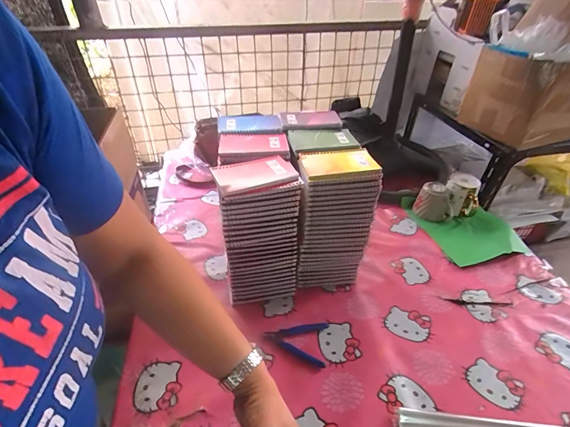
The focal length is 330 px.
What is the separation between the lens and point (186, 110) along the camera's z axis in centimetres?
112.4

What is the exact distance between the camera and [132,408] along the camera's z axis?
511mm

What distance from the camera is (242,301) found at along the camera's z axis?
26.26 inches

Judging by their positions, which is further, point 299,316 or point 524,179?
point 524,179

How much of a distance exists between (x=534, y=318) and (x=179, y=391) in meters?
0.681

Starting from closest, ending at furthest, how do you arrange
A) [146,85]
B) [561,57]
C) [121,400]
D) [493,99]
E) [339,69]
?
[121,400]
[561,57]
[493,99]
[146,85]
[339,69]

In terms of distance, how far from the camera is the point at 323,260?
66.7 cm

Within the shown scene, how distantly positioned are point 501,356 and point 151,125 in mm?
1139

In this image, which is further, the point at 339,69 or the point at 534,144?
the point at 339,69

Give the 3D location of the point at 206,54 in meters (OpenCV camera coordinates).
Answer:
(-0.246, -0.496, 1.027)

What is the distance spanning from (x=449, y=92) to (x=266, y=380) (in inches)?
41.82

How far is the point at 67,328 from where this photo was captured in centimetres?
22.7

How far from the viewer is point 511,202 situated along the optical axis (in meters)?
1.067

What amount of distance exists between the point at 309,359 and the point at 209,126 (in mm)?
732

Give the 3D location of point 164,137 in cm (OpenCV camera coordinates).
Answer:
(-42.1, -26.8, 115.2)

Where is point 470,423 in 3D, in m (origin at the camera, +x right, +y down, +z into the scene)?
(0.281, 0.318, 0.498)

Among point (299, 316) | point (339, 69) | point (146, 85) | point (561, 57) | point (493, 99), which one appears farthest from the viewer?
point (339, 69)

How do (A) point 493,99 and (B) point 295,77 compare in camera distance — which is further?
(B) point 295,77

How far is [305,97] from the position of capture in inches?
47.54

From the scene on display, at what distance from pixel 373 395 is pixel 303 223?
1.003 ft

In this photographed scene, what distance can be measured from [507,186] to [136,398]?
1186 mm

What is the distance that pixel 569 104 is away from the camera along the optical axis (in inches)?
32.24

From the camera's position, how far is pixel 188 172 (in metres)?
1.050
